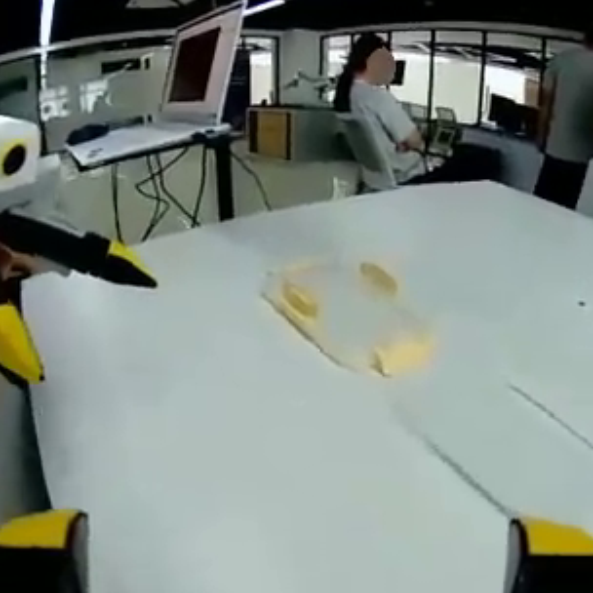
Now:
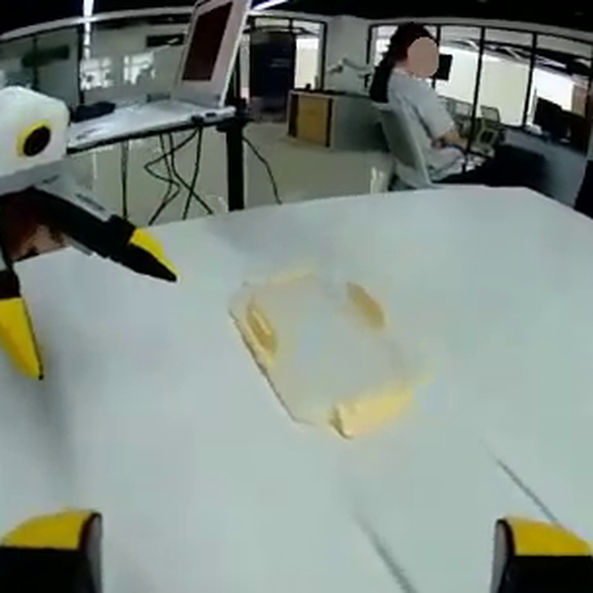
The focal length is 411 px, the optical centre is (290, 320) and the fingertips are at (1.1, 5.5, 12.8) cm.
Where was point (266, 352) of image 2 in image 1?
[307, 318]
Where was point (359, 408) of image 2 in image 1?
[393, 354]
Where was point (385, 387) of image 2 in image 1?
[408, 338]
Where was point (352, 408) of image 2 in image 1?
[388, 354]
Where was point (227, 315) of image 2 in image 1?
[259, 297]
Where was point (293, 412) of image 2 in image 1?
[338, 360]
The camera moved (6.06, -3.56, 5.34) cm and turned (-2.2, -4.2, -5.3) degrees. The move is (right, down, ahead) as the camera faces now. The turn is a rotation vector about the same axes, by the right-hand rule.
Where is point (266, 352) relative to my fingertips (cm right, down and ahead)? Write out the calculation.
Match in image 1: (307, 318)
Lens distortion: small
Corrected for the turn = (307, 318) rotated by (2.2, 4.2, 5.3) degrees = (338, 305)
Disparity in x = 338 - 266 = 72 px
Pixels from centre = 338 - 290 = 48 px
Depth = (focal length × move right - pixels from centre × move ahead) / disparity = (411 × 6.06 - 48 × 5.34) / 72 = (2490.66 - 256.32) / 72 = 2234.34 / 72 = 31.0 cm
Right of the camera = (x - centre x) × depth / focal length = (266 - 290) × 31.0 / 411 = -1.8 cm
Down from the camera = (y - centre y) × depth / focal length = (352 - 320) × 31.0 / 411 = 2.4 cm
Offset = (right, down, depth) - fingertips = (-1.8, 2.4, 31.0) - (1.1, 5.5, 12.8) = (-2.9, -3.1, 18.2) cm
Between the fingers? no
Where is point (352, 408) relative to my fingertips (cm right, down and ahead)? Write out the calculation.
Match in image 1: (388, 354)
Lens distortion: small
Corrected for the turn = (388, 354) rotated by (2.2, 4.2, 5.3) degrees = (417, 349)
Disparity in x = 417 - 352 = 65 px
Pixels from centre = 417 - 290 = 127 px
Depth = (focal length × move right - pixels from centre × move ahead) / disparity = (411 × 6.06 - 127 × 5.34) / 65 = (2490.66 - 678.18) / 65 = 1812.48 / 65 = 27.9 cm
Right of the camera ≈ 4.3 cm
Down from the camera ≈ 6.1 cm
Offset = (right, down, depth) - fingertips = (4.3, 6.1, 27.9) - (1.1, 5.5, 12.8) = (3.2, 0.6, 15.1) cm
Between the fingers? no
